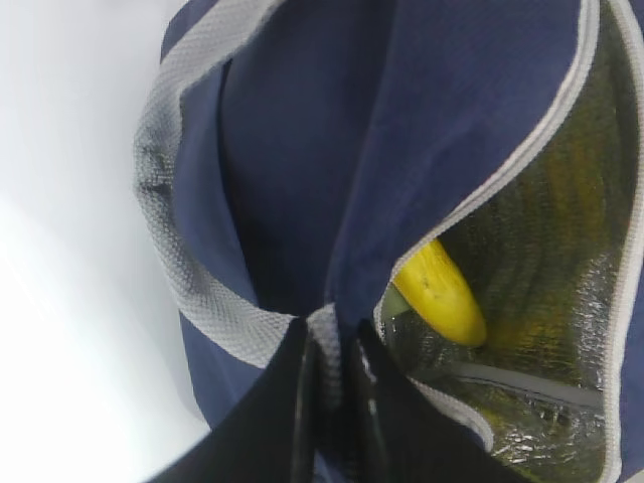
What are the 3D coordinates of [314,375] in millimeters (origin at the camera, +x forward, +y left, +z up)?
(102, 2, -31)

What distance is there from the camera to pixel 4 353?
0.795ft

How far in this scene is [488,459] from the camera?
0.218 feet

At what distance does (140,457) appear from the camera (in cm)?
26.7

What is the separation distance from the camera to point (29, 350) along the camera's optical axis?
9.74 inches

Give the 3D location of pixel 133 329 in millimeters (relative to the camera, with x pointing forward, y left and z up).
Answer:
(271, 103, -57)

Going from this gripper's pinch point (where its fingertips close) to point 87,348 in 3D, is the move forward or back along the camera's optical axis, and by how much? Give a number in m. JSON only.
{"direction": "forward", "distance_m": 0.140}

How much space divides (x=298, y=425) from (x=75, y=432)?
0.738 feet

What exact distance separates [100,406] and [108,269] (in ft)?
0.233

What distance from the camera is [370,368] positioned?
0.093 metres

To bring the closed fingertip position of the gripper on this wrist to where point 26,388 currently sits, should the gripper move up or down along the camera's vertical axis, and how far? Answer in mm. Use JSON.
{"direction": "down", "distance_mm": 45}

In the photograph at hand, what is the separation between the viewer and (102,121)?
0.272 metres

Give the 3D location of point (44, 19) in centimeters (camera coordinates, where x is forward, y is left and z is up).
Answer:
(26.3, 14.6, 10.9)

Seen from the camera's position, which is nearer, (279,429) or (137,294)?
(279,429)

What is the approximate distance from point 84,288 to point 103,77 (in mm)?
115

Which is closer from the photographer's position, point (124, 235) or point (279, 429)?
point (279, 429)

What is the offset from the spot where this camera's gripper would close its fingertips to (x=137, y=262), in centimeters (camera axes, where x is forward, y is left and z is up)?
(15.5, 10.5, 1.5)

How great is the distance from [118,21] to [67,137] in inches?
2.87

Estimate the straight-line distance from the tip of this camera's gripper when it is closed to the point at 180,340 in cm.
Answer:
18.6

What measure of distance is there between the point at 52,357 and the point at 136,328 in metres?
0.041

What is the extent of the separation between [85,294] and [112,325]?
0.022 meters

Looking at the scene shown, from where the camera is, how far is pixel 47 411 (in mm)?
249

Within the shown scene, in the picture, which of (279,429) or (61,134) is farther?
(61,134)

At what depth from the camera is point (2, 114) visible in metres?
0.250

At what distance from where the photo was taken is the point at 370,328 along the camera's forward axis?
0.108m
